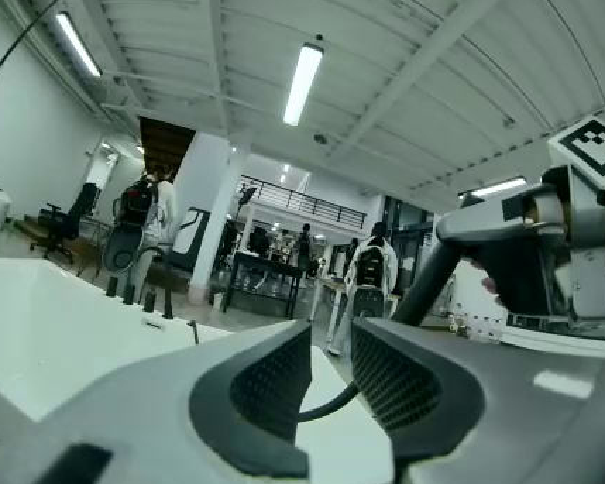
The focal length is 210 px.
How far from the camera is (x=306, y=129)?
300.6 centimetres

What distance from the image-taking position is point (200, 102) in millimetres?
2861

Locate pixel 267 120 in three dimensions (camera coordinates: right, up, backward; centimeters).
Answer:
(-59.1, 189.8, -304.3)

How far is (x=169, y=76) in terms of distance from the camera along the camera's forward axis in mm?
2341

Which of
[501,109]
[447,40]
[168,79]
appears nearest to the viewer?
[447,40]

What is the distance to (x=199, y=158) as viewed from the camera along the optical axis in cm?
355.2

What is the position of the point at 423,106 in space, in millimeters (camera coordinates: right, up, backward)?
(1345, 1511, -1874)

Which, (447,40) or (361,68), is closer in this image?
(447,40)

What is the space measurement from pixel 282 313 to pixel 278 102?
3226 millimetres

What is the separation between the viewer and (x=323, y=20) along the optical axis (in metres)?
1.257

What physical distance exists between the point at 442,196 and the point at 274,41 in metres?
4.155

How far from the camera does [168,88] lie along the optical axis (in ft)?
8.508

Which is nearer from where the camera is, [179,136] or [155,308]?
[155,308]

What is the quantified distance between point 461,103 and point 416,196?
8.288 ft

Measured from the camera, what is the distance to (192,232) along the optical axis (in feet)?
11.372

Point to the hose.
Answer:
(327, 404)

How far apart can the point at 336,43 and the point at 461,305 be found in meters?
5.522

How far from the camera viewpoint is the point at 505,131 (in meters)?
1.671
